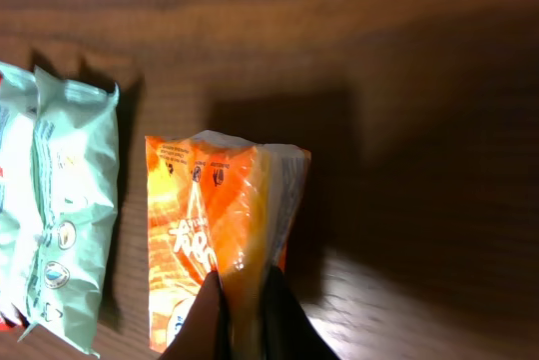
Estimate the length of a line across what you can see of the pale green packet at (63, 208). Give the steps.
Real span ~ 11.2 cm
Opposite edges: (47, 328), (81, 83)
Apparent span = sqrt((81 - 47)**2 + (328 - 83)**2) = 247 px
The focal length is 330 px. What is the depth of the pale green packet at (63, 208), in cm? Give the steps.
Depth = focal length * real span / apparent span = 330 * 11.2 / 247 = 15.0 cm
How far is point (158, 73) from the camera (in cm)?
13.4
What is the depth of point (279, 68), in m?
0.111
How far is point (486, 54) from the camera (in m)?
0.085
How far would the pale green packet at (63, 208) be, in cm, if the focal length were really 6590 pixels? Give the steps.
Depth = focal length * real span / apparent span = 6590 * 11.2 / 247 = 298.8 cm
